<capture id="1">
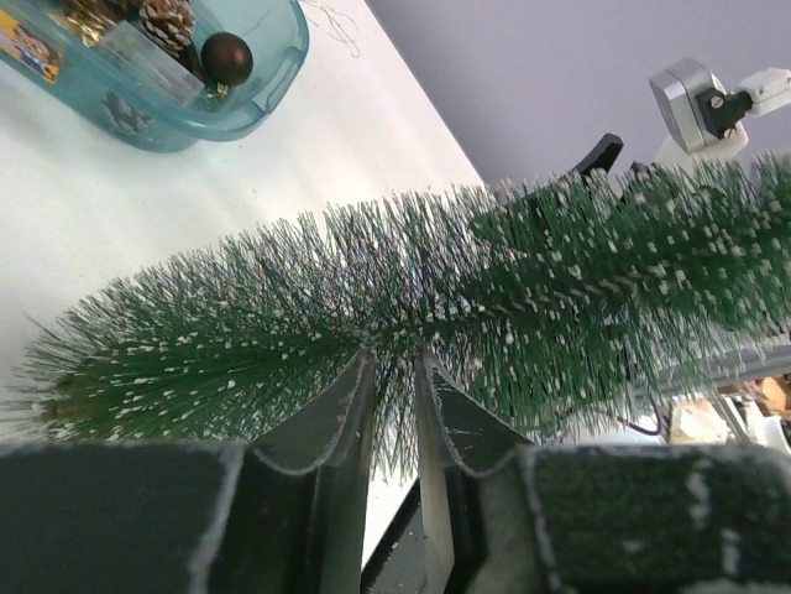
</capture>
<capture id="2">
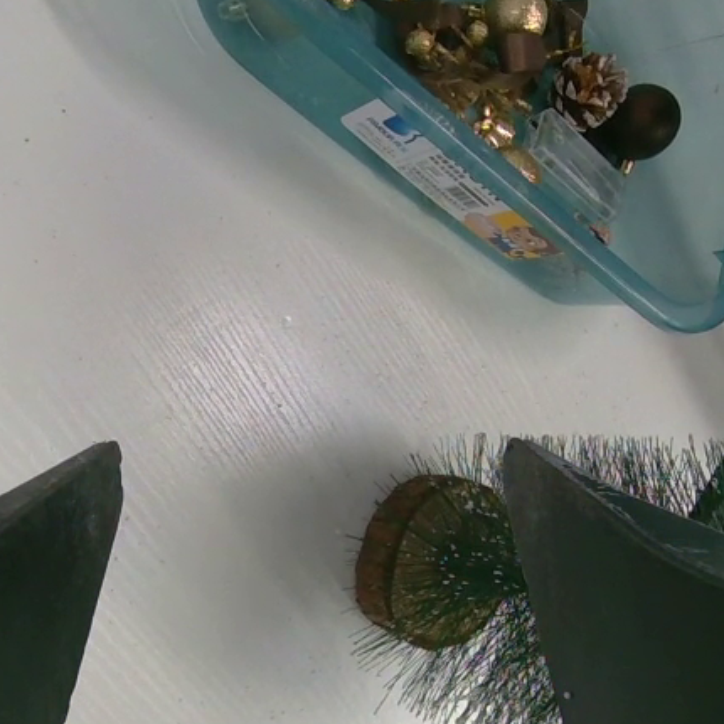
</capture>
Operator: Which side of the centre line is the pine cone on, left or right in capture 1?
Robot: Left.
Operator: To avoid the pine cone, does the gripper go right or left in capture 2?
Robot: Left.
